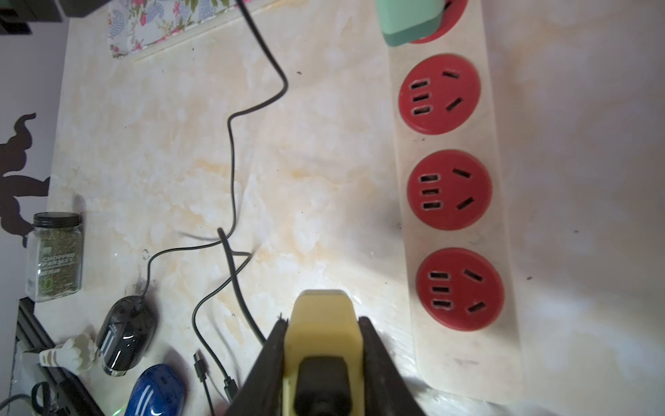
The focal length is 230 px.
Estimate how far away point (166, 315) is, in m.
0.255
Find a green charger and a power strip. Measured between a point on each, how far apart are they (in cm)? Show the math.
Green charger: at (409, 19), depth ~ 10.2 cm
Power strip: at (453, 223), depth ~ 11.5 cm
Difference in the image plane ~ 8.8 cm
Depth difference = 11.5 - 10.2 = 1.3 cm
Straight-line distance = sqrt(difference in the image plane**2 + depth difference**2) = sqrt(8.8**2 + 1.3**2) = 8.9 cm
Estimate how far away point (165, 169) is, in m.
0.257
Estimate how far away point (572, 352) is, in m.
0.119
